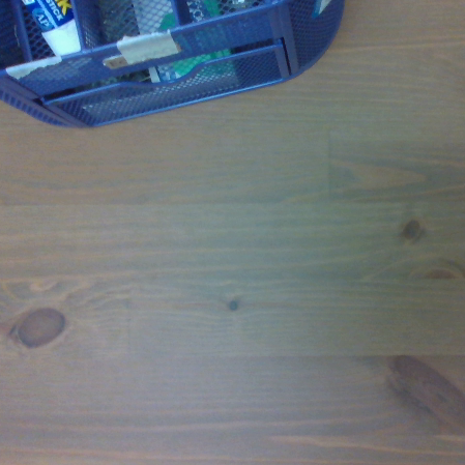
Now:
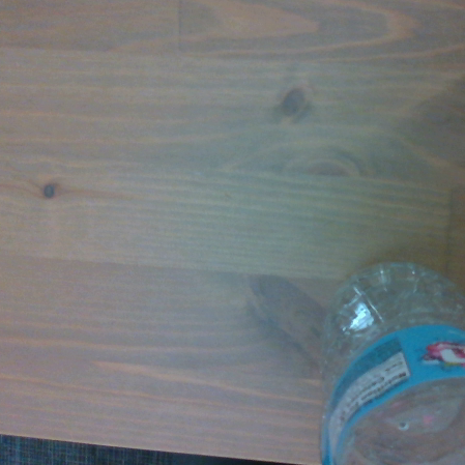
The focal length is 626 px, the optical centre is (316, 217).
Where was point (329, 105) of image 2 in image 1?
[437, 229]
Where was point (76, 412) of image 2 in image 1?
out of view
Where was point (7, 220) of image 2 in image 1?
[201, 329]
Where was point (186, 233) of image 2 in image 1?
[338, 329]
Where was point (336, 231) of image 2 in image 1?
[449, 319]
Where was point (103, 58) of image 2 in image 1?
[274, 207]
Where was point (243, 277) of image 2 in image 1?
[382, 359]
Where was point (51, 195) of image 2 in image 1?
[235, 308]
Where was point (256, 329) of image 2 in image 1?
[394, 399]
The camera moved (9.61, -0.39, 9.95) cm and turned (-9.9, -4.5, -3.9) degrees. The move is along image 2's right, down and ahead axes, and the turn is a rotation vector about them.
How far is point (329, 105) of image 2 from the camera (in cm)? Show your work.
Match in image 1: (437, 229)
Lens distortion: small
Without the rotation = (437, 229) rotated by (9.9, 4.5, 3.9) degrees = (493, 130)
Shift in x = 493 - 329 = 164 px
Pixels from centre = 493 - 316 = 177 px
Depth = (focal length · move right - pixels from centre · move ahead) / shift = (626 · 9.61 - 177 · 9.95) / 164 = (6015.86 - 1761.15) / 164 = 4254.71 / 164 = 25.9 cm
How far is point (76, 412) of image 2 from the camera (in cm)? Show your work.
Match in image 1: out of view, so can't triangulate
Depth ≈ 28.9 cm
